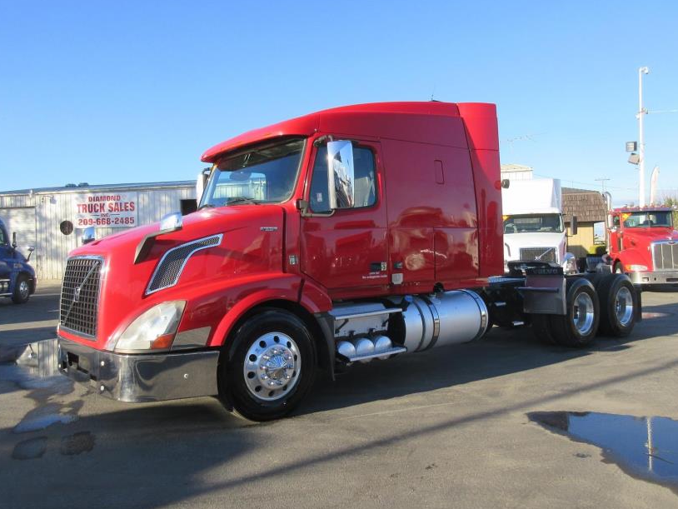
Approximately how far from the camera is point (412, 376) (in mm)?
7079

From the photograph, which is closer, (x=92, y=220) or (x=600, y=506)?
(x=600, y=506)

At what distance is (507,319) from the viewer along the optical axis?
8.63 metres

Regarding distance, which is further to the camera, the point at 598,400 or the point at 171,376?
the point at 598,400

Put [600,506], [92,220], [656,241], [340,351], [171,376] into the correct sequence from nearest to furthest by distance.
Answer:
[600,506] → [171,376] → [340,351] → [656,241] → [92,220]

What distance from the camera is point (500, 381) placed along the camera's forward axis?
6.75 m

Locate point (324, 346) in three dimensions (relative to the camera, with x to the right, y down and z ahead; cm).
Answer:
(-14, 91, 561)

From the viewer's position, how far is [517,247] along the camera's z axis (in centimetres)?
1408

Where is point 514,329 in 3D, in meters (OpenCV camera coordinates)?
(3.26, 1.39, 10.56)

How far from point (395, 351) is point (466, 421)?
1242mm

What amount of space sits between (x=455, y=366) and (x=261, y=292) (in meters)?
3.54

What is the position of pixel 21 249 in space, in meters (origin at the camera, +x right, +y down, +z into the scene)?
(-15.15, -0.24, 27.36)

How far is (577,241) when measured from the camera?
1403 inches

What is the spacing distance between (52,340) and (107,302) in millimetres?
6173

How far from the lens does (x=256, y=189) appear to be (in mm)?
5939

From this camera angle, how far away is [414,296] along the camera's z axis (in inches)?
273

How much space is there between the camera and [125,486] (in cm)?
388

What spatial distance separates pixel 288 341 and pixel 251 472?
1.42 metres

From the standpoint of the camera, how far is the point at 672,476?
395cm

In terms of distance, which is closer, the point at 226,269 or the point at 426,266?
the point at 226,269

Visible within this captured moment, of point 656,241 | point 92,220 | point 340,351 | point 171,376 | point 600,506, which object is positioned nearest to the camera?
point 600,506

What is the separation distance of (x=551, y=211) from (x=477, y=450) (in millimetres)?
11570

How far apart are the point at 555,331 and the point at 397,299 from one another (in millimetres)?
3296
